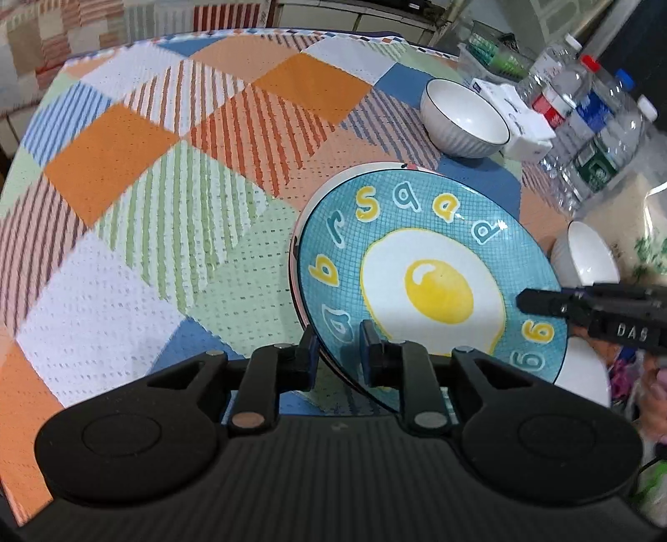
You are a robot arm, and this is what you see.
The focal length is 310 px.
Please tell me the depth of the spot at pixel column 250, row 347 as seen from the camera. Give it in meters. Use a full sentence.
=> The z-distance from the camera to the spot at pixel column 250, row 347 is 0.199 meters.
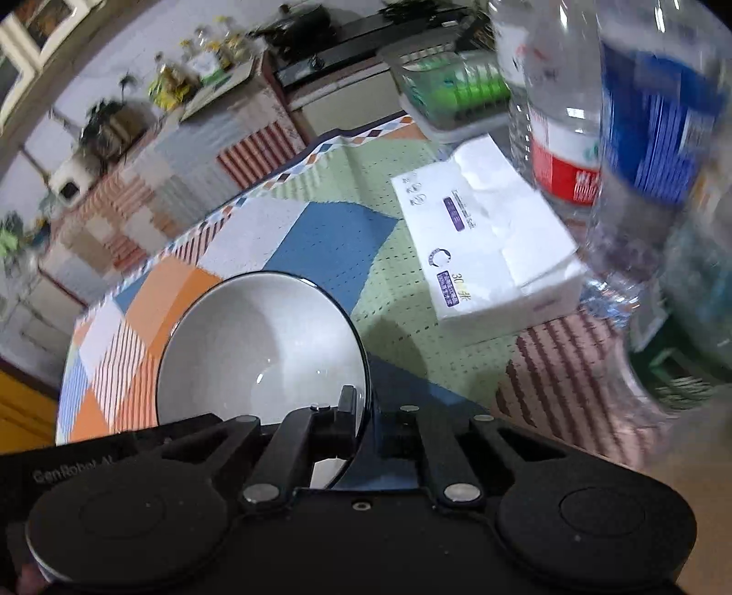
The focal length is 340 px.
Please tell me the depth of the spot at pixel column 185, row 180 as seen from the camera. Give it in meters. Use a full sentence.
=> The z-distance from the camera to the spot at pixel column 185, row 180 is 1.012 meters.
